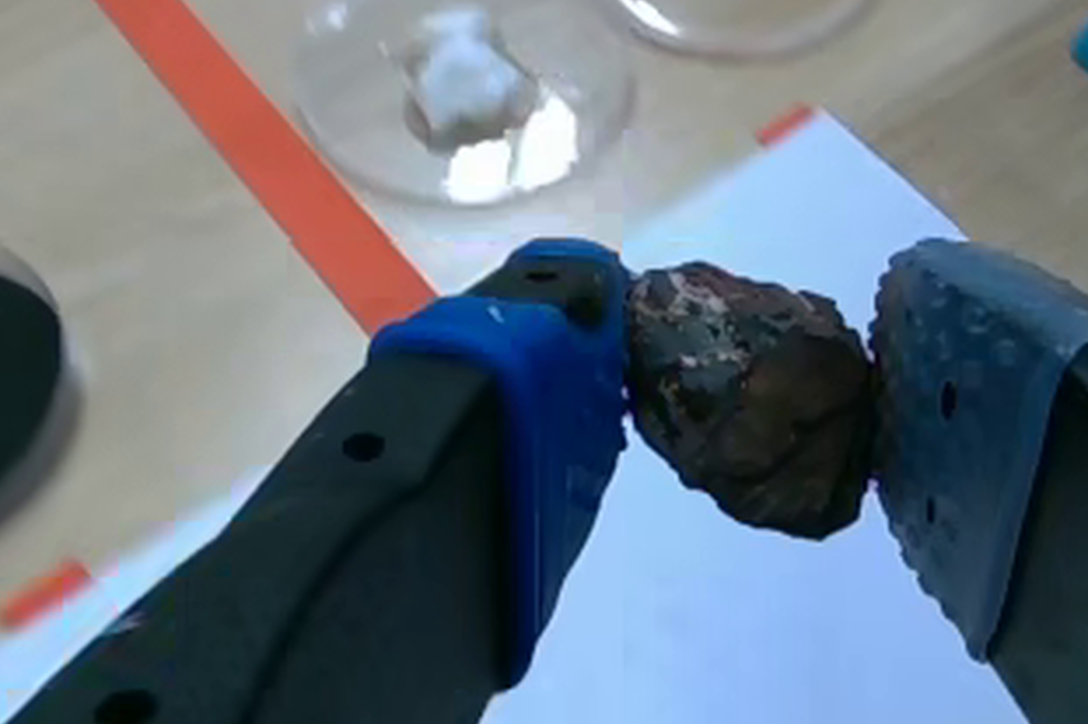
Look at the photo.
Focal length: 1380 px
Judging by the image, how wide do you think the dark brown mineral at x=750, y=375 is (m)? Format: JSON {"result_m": 0.025}
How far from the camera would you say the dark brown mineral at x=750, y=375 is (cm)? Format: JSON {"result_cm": 14.0}
